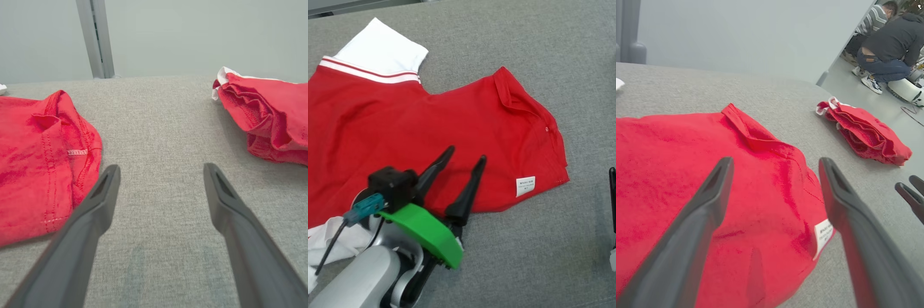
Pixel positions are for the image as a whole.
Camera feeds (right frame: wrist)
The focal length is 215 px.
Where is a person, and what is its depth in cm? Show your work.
Position in the image: (893, 40)
Edge pixels: (881, 28), (911, 70)
Apparent span = √((911 − 881)² + (70 − 28)²) = 52 px
Real span ≈ 52.6 cm
Depth = focal length × real span ÷ apparent span = 215 × 52.6 ÷ 52 = 217.5 cm
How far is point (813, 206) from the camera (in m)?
0.22
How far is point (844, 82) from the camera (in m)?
2.11
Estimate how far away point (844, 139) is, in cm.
40.3
